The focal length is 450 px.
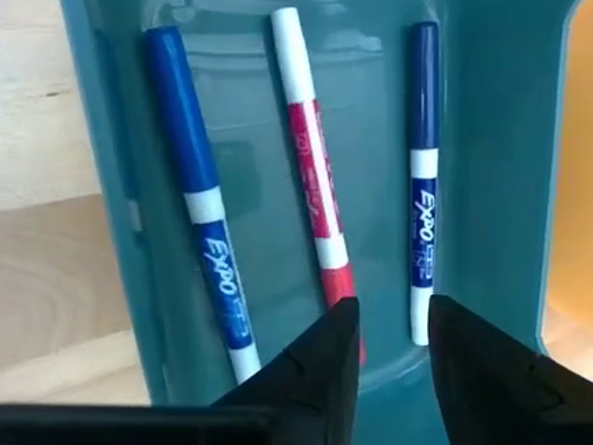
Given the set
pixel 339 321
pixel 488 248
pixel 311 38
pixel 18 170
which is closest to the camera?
pixel 339 321

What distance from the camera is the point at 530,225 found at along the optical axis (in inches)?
6.30

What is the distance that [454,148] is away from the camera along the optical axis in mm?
181

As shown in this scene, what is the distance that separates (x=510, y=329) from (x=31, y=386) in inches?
6.84

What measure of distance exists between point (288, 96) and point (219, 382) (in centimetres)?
10.3

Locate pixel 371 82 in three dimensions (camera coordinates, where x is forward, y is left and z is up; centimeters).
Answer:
(16.4, -2.8, 5.2)

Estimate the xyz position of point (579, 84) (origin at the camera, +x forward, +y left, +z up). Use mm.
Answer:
(191, -127, 62)

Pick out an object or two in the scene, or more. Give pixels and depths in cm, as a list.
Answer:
- teal bin (487, 191): 17.3 cm

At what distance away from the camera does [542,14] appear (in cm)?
14.0

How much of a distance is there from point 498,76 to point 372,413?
145 mm

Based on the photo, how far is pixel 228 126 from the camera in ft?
0.476

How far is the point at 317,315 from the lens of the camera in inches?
7.02

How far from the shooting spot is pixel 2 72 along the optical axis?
0.124 metres

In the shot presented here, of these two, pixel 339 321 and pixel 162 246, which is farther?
pixel 162 246

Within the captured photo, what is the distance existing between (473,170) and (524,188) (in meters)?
0.023

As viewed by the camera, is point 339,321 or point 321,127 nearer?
point 339,321

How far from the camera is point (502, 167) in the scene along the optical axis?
0.165 m

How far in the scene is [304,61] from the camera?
0.478 feet
